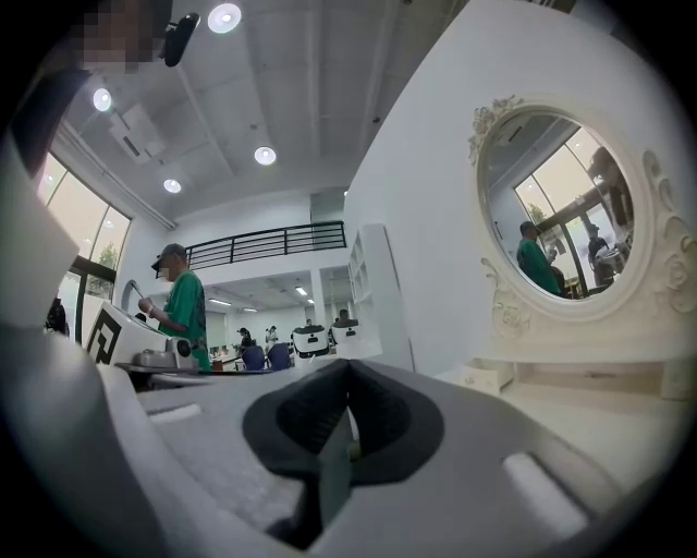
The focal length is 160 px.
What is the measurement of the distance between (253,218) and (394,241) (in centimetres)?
457.4

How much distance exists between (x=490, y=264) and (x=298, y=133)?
5585 mm

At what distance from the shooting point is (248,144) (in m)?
3.542

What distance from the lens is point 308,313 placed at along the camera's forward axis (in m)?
5.815

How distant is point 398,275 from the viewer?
1.416 metres

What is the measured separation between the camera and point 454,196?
2.153 ft

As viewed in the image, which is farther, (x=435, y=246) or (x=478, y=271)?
(x=435, y=246)

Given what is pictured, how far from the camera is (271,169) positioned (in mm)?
4427

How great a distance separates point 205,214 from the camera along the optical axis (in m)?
4.170

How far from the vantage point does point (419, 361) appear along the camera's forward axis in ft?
3.700

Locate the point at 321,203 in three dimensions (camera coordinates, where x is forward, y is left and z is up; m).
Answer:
(4.827, 0.881, 2.354)

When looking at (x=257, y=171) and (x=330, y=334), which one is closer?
(x=330, y=334)

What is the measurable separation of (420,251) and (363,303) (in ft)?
3.505

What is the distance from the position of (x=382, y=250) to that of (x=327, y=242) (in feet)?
8.935

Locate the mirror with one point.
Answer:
(566, 213)

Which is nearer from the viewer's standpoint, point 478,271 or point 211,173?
point 478,271

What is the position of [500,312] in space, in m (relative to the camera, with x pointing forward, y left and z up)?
(0.465, -0.544, -0.122)

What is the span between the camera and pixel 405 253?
123.7 centimetres
